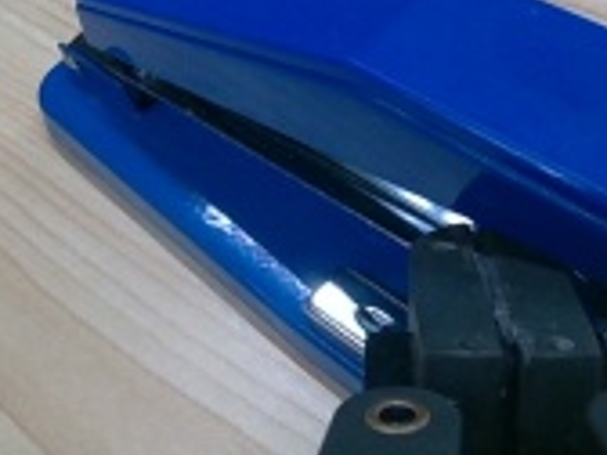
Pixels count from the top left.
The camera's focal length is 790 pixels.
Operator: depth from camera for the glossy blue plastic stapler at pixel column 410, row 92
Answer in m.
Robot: ~0.092 metres
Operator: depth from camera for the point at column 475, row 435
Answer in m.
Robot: ~0.076 metres
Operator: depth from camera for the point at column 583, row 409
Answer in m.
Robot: ~0.072 metres
